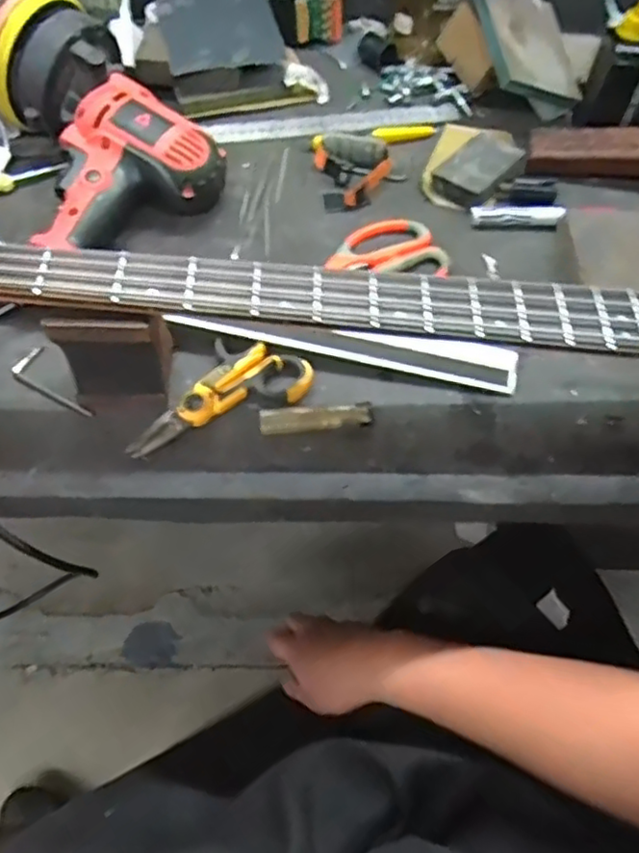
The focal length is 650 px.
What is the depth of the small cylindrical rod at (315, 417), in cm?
46.2
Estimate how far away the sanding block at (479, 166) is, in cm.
61.6
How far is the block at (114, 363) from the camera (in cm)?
44.2
